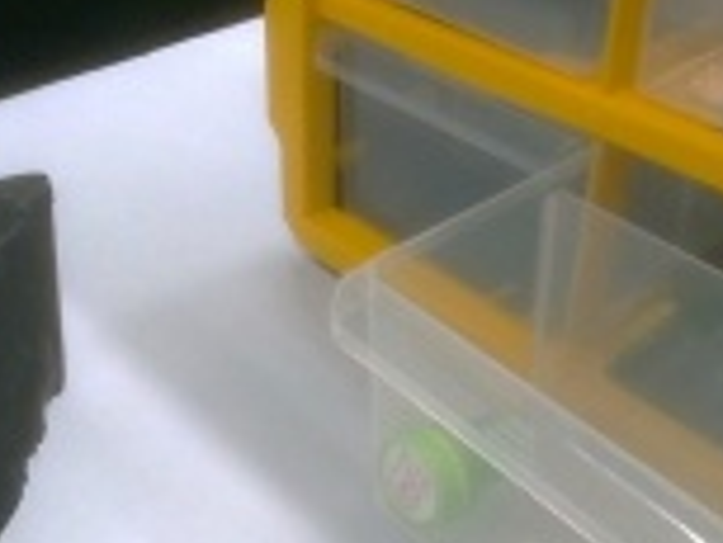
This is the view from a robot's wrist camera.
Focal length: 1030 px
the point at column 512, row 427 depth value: 210 mm
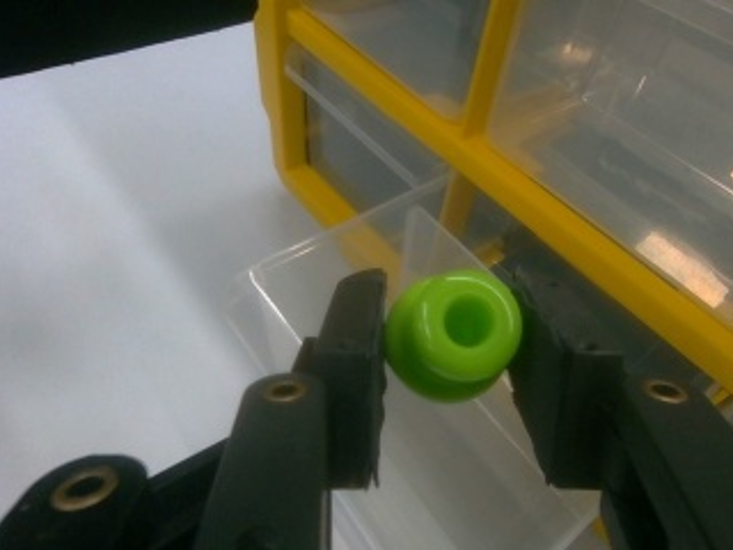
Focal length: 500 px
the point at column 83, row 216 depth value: 312 mm
